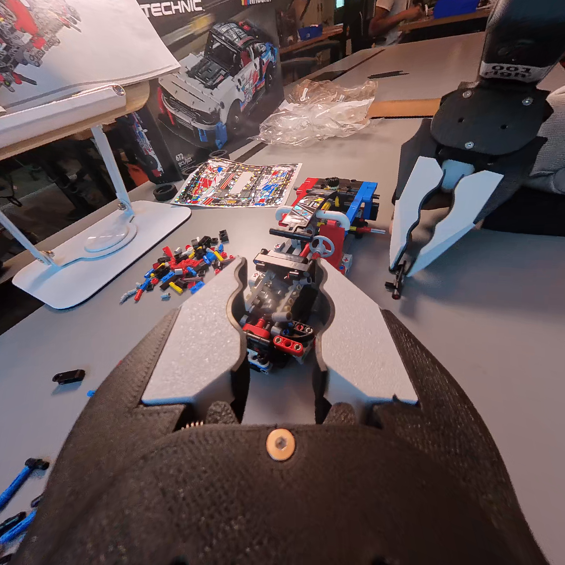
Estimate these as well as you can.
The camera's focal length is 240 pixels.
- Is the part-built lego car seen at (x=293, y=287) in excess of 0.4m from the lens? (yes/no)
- No.
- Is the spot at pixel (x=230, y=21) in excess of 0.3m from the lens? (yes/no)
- Yes.
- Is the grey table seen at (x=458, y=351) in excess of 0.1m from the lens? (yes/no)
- Yes.
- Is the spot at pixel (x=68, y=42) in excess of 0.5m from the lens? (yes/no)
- No.
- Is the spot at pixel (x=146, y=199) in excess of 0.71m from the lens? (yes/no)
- No.
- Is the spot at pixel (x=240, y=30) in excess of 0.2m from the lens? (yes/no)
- Yes.
